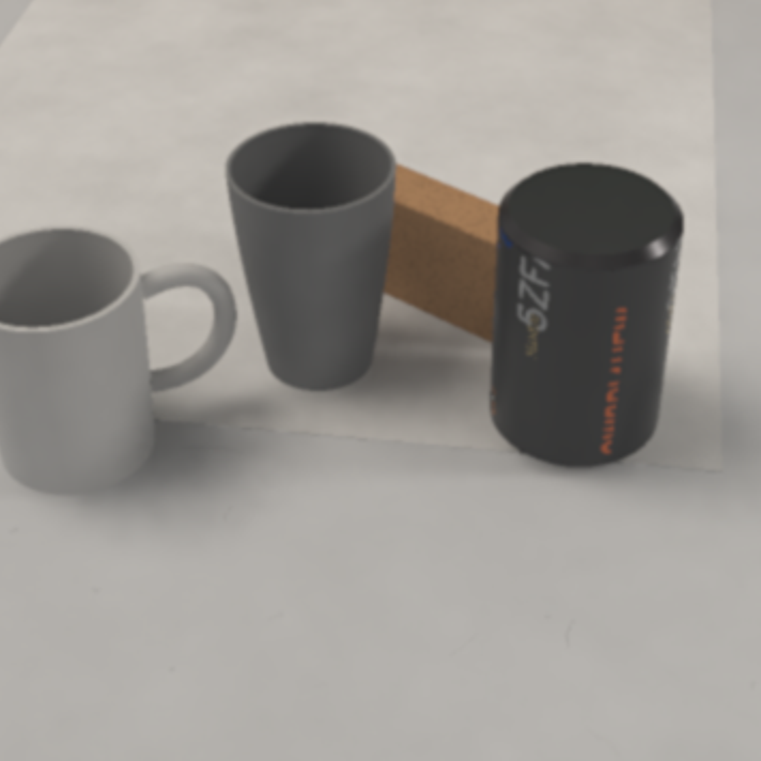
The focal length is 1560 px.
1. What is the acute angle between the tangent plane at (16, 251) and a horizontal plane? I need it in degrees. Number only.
88
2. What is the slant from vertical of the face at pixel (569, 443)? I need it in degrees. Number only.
0
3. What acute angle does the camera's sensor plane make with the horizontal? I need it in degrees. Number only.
50
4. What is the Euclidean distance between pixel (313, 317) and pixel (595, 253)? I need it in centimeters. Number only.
14
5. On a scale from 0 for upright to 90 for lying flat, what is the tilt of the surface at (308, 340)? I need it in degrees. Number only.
8
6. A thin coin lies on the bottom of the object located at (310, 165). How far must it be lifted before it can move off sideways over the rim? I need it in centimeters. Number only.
10
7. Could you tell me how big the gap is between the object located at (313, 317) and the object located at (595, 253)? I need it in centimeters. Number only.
5
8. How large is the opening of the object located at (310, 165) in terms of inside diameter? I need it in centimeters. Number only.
7
